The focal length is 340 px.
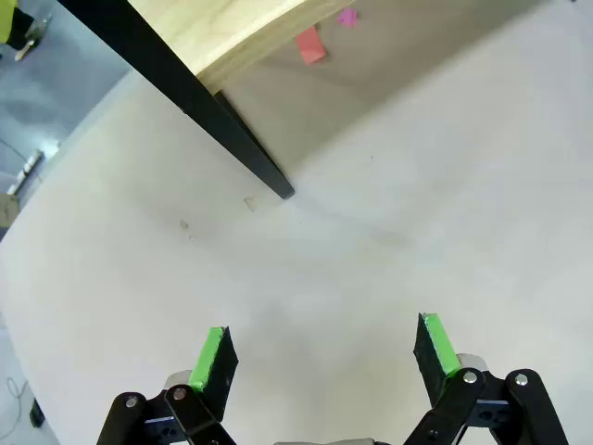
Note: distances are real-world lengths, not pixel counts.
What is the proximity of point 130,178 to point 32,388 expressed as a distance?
0.301m

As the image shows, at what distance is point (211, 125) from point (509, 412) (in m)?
0.142

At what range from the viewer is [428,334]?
0.114 metres

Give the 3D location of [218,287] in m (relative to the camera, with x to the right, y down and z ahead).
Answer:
(-0.064, 0.046, 0.254)

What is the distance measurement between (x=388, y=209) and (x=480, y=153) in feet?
0.284

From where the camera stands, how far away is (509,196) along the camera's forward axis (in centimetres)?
22.0

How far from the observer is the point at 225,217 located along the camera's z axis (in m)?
0.260

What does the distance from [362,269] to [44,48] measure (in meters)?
2.656

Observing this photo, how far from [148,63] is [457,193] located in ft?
0.716

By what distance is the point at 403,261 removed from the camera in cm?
23.0

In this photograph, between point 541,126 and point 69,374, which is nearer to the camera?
point 541,126

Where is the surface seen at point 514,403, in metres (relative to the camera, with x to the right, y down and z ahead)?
(0.061, 0.050, 0.073)

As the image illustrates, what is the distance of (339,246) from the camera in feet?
0.789

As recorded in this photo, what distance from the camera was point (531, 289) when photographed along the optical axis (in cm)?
20.9

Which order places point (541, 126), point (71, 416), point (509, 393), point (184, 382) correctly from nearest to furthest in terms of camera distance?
point (509, 393), point (184, 382), point (541, 126), point (71, 416)

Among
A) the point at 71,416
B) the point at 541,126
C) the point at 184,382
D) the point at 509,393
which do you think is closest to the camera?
the point at 509,393

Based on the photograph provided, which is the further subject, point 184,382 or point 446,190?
point 446,190

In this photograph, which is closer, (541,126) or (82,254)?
(541,126)

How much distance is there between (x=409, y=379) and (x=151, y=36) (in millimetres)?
247

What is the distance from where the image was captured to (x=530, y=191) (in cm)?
21.7

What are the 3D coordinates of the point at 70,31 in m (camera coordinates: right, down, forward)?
(-1.531, -1.315, 1.578)

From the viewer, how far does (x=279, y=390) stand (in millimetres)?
235

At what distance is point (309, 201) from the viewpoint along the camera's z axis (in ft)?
0.815
